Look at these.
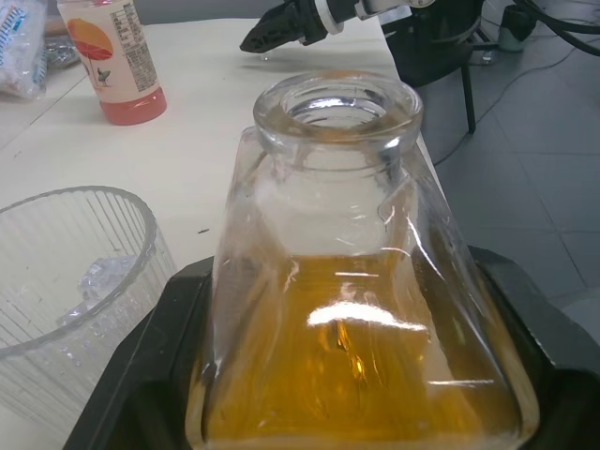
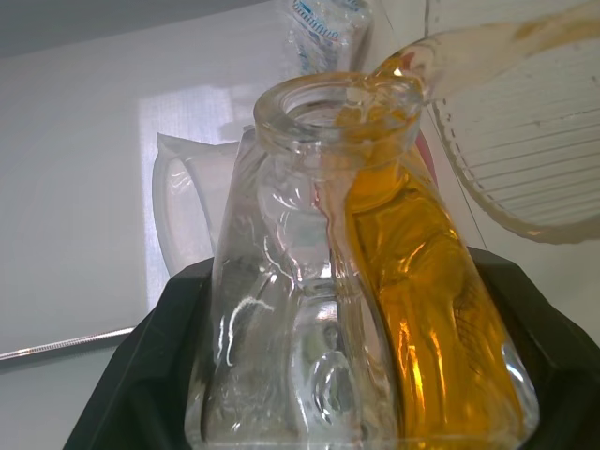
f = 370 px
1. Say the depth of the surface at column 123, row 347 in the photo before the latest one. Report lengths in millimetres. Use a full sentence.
The estimated depth of the surface at column 123, row 347 in the photo before the latest one from the camera is 61 mm.
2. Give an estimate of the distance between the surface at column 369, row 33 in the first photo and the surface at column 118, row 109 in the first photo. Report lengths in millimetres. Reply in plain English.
Straight-line distance, the surface at column 369, row 33 in the first photo to the surface at column 118, row 109 in the first photo: 349 mm.
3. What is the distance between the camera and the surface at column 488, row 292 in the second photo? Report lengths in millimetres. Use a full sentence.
The range from the camera to the surface at column 488, row 292 in the second photo is 71 mm.
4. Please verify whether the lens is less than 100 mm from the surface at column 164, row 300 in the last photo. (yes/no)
Yes.
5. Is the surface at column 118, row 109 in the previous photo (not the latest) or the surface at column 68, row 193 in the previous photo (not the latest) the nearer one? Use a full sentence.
Comparing the surface at column 118, row 109 in the previous photo (not the latest) with the surface at column 68, row 193 in the previous photo (not the latest), the nearer to the camera is the surface at column 68, row 193 in the previous photo (not the latest).
